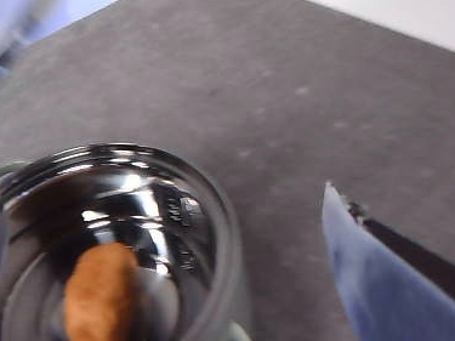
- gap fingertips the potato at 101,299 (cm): 32.2
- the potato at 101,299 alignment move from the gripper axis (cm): left: 5.2 and down: 22.2
